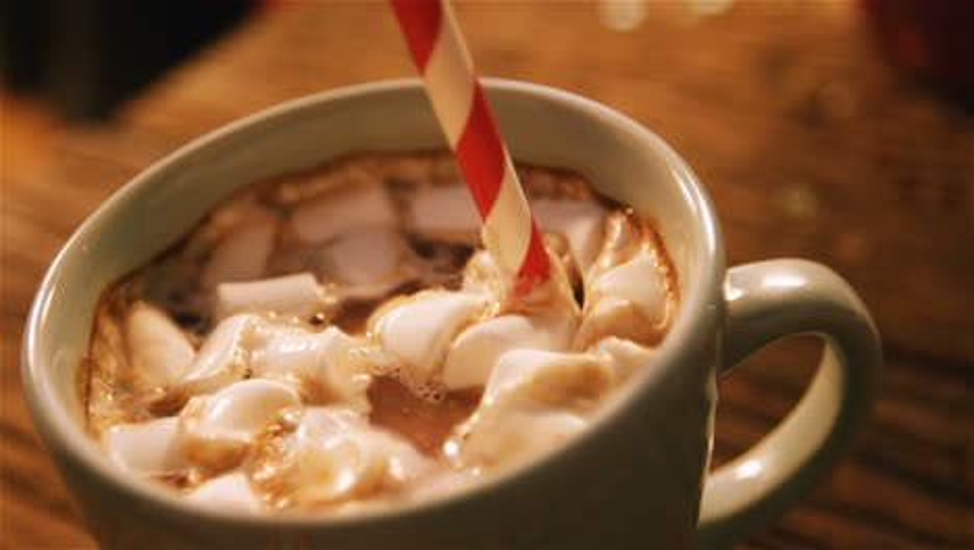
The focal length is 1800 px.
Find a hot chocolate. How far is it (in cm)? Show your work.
Location: (367, 336)
Endpoints: (80, 386), (675, 282)
Apparent size = √((675 - 80)² + (386 - 282)²) = 604 px
Real size ≈ 8.0 cm
Distance = focal length · real size / apparent size = 1800 · 8.0 / 604 = 23.8 cm
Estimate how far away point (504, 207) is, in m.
0.229
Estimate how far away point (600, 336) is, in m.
0.227
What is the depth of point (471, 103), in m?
0.220
